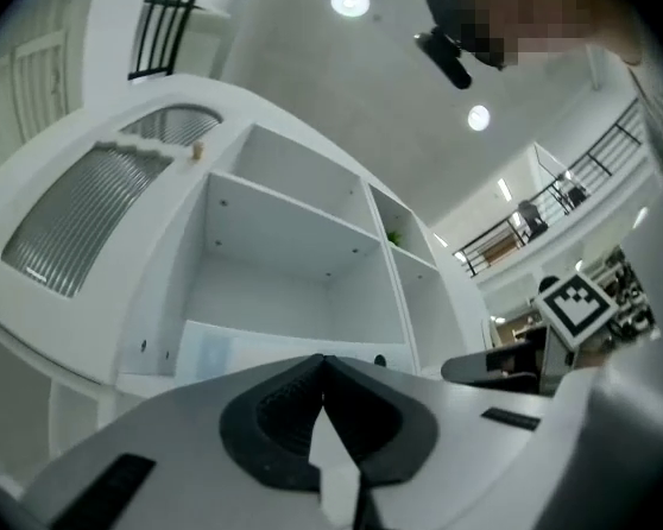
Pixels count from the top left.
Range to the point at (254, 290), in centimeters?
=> Depth: 44.3 cm.
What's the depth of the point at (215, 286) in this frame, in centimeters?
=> It's roughly 38.8 cm from the lens.
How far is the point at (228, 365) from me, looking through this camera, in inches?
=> Roughly 5.1 in.
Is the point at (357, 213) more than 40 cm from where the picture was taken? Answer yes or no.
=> yes
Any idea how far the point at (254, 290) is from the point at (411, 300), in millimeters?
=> ~535 mm
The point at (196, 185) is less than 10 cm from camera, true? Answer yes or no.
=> no
